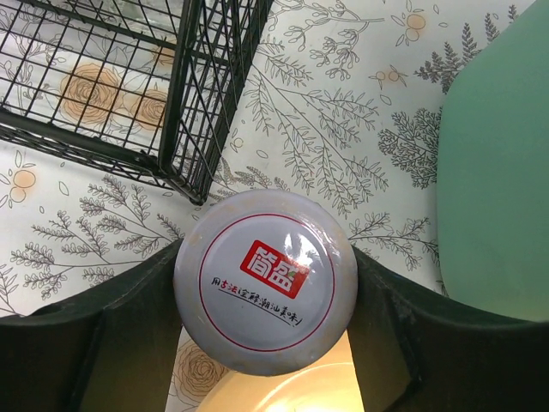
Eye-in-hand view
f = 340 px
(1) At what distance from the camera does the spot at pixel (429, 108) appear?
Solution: ~22.0 cm
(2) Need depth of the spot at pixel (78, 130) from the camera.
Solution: ~20.6 cm
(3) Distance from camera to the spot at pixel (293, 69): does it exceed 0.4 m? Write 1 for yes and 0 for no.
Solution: 0
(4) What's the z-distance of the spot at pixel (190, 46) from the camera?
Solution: ~8.2 cm
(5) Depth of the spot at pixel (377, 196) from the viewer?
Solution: ~21.2 cm
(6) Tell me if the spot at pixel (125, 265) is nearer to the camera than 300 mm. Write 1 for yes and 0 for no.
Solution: 1
